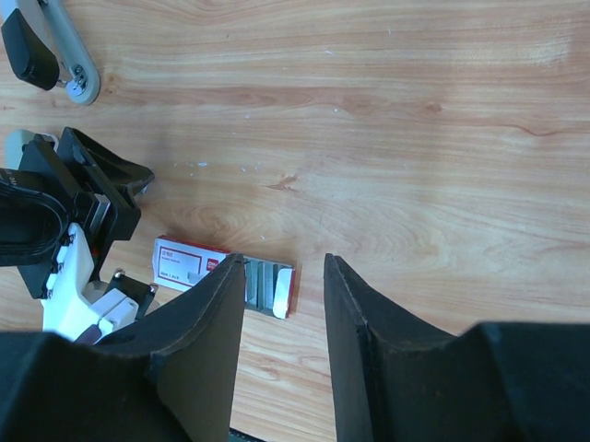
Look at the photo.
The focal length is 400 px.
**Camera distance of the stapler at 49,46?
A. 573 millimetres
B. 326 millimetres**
B

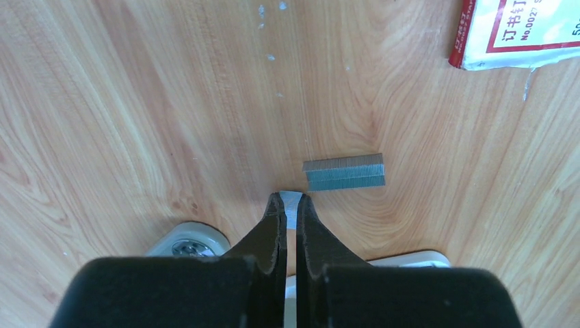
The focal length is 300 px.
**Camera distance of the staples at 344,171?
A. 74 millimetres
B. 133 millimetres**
B

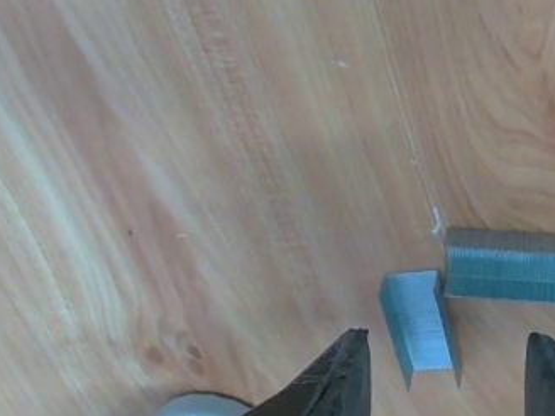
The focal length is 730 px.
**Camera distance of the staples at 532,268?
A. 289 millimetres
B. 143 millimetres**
B

